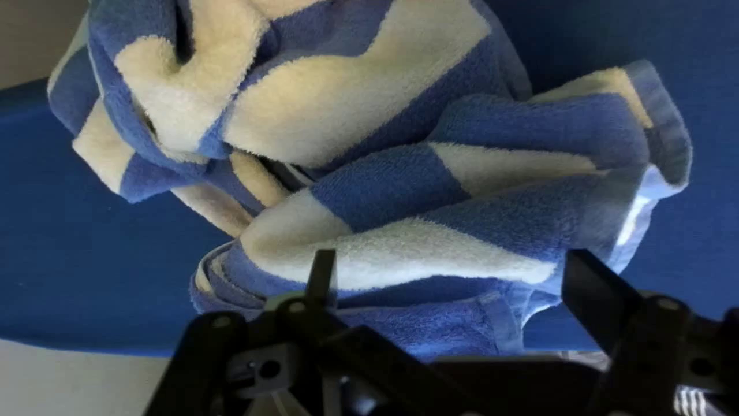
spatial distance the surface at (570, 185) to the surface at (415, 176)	8.1 cm.
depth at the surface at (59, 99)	38.1 cm.
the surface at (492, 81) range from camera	27.6 cm.
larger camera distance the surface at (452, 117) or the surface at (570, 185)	The surface at (452, 117).
